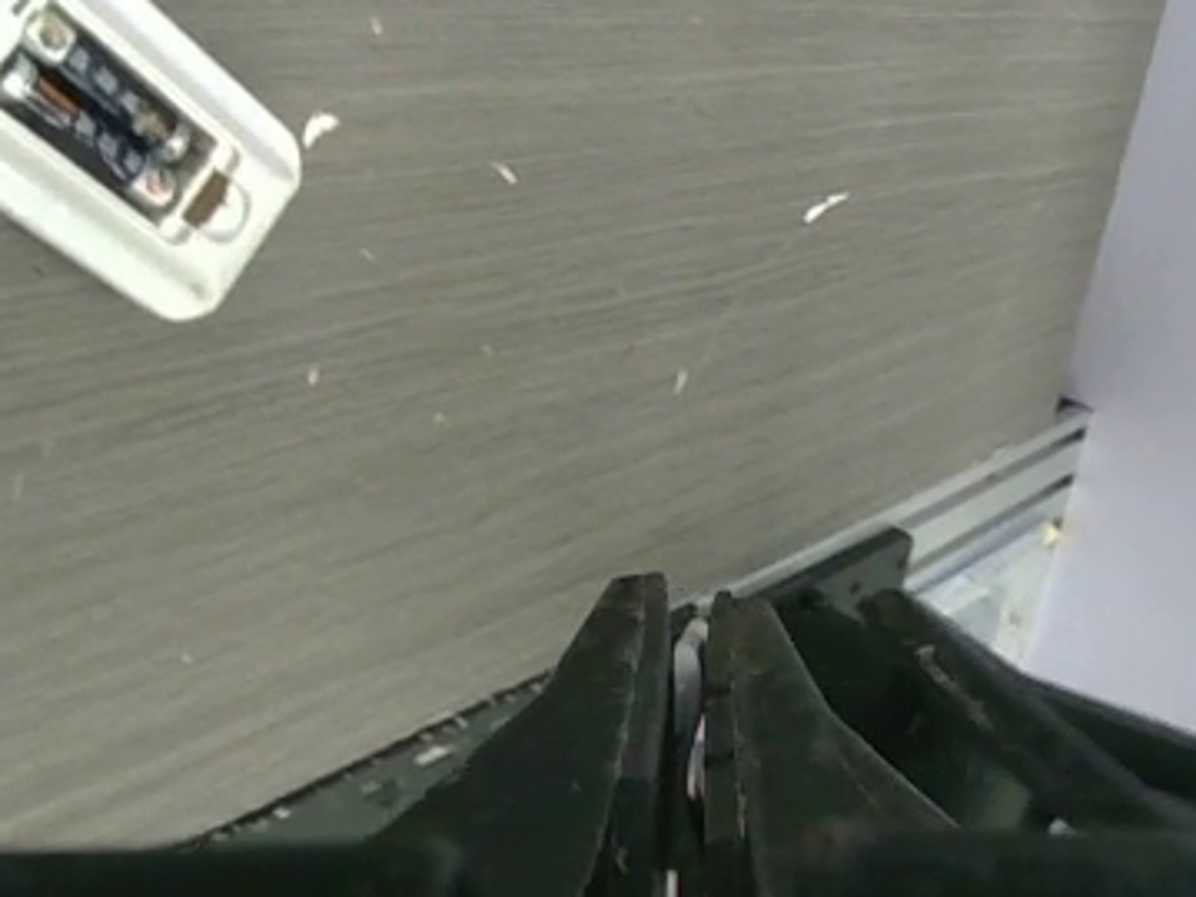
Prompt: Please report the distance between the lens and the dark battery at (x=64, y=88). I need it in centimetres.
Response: 26.3cm

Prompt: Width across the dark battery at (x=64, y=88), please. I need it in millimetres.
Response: 20mm

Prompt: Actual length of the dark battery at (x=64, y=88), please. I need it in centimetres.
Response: 4.1cm

